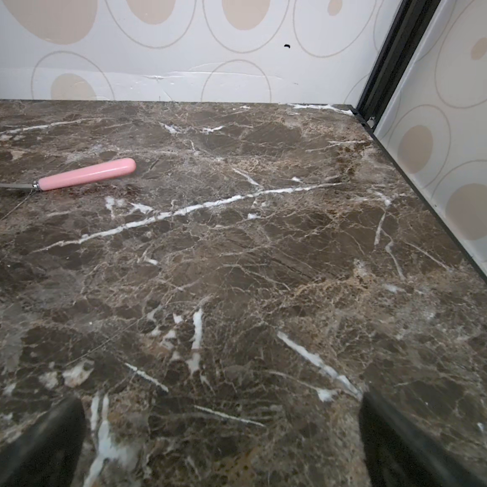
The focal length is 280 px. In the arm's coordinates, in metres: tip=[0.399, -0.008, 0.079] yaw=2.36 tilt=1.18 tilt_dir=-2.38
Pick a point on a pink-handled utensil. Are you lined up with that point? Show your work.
Pink-handled utensil: at (86, 174)
Spot straight below the gripper: (209, 445)
Offset right in the image ≈ -0.112 m
Offset up in the image ≈ 0.185 m
Image right, in the arm's axes = (cos(yaw), sin(yaw)) = (cos(2.36), sin(2.36)) = (-0.710, 0.704)
Image up, in the arm's axes = (-sin(yaw), cos(yaw)) = (-0.704, -0.710)
Move = offset right * image right + offset up * image up = -0.112 * (-0.710, 0.704) + 0.185 * (-0.704, -0.710) = (-0.051, -0.210) m
Target = tip + move = (0.399, -0.008) + (-0.051, -0.210) = (0.348, -0.218) m
Distance to move = sqrt((-0.051)^2 + (-0.210)^2) = 0.216 m
Lined up (within 0.02 m)? 0.216 >= 0.02, so no
